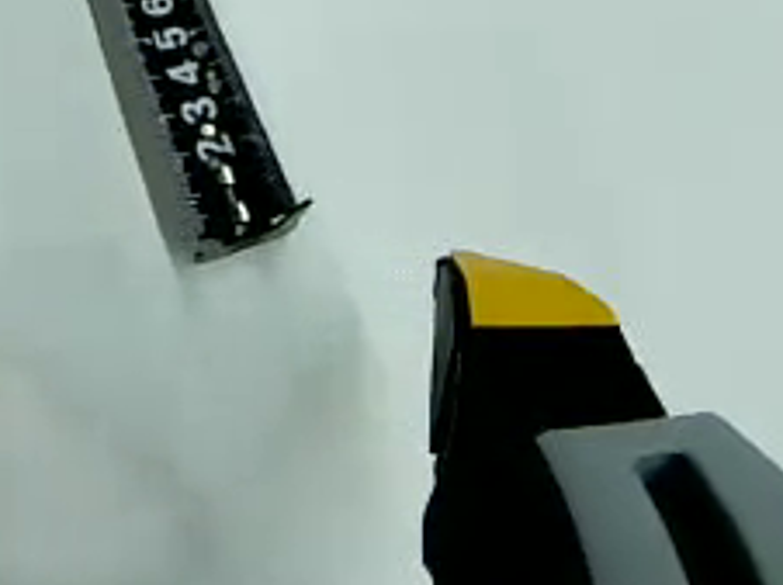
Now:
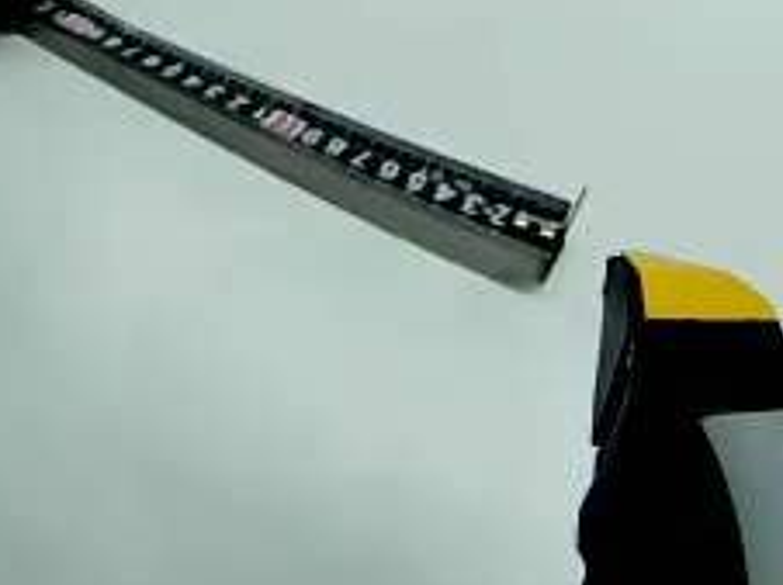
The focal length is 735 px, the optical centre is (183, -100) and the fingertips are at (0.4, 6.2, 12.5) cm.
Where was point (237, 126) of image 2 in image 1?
out of view
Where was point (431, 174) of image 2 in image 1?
[193, 42]
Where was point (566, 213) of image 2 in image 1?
[287, 212]
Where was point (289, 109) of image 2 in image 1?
out of view
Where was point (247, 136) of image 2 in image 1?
out of view
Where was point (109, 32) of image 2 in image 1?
out of view
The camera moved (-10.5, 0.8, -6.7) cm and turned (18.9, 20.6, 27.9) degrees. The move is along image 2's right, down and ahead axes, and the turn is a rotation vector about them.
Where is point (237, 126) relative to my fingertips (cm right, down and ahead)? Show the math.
In image 1: out of view, so can't triangulate
Depth: about 24.5 cm
Right of the camera: about 1.9 cm
Down from the camera: about 7.8 cm
From the fingertips = (right, down, depth) - fingertips = (1.9, 7.8, 24.5) - (0.4, 6.2, 12.5) = (1.5, 1.6, 12.0) cm
Would the fingertips close on that exact spot? no
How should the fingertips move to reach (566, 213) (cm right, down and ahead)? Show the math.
In image 1: (287, 212)
Lens distortion: too large to triangulate
Depth: about 19.0 cm
Right of the camera: about 11.8 cm
Down from the camera: about 9.7 cm
From the fingertips = (right, down, depth) - fingertips = (11.8, 9.7, 19.0) - (0.4, 6.2, 12.5) = (11.4, 3.5, 6.5) cm
Would the fingertips close on that exact spot? no
